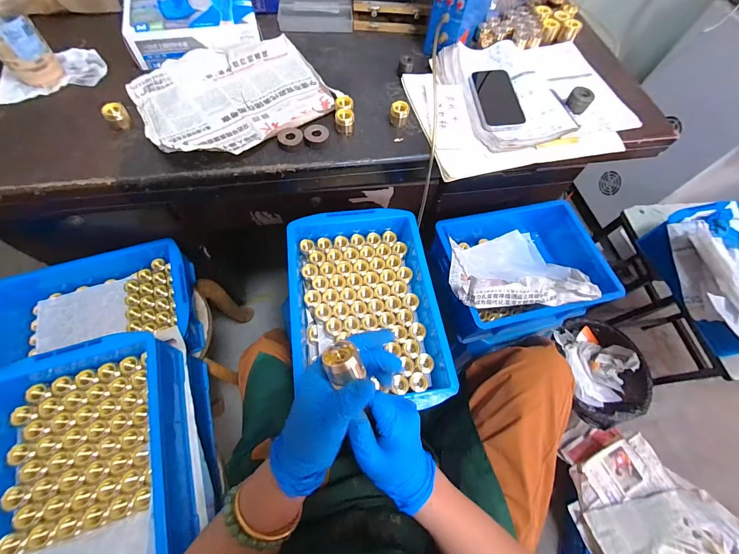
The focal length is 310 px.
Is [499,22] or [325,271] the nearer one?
[325,271]

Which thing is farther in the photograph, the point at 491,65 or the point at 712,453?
the point at 712,453

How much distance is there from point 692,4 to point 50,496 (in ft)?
6.413

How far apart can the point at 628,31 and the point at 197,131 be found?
1383 millimetres

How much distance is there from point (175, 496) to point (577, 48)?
3.567 ft

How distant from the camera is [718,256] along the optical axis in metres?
0.654

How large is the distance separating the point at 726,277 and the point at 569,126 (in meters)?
0.482

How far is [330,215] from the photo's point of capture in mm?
591

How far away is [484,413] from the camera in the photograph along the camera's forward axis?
1.699ft

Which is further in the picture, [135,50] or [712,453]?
[712,453]

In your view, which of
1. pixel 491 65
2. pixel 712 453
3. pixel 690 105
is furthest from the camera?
pixel 712 453

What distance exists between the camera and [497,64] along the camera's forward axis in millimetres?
611

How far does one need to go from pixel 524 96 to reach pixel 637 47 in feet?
3.231

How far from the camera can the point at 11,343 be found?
0.587 m

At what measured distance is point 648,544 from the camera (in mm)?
770

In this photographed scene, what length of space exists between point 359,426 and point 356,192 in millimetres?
526

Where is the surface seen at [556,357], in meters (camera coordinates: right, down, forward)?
(0.316, 0.136, 0.528)

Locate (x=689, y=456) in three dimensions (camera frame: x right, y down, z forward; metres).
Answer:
(1.108, 0.621, 1.081)

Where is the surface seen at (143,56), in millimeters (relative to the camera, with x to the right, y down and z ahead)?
(-395, -384, 545)

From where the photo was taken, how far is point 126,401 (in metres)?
0.486

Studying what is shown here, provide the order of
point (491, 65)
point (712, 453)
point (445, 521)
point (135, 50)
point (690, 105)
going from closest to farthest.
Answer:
point (445, 521) → point (135, 50) → point (491, 65) → point (690, 105) → point (712, 453)

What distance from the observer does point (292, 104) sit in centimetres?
55.7

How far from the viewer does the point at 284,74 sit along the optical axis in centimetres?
58.9
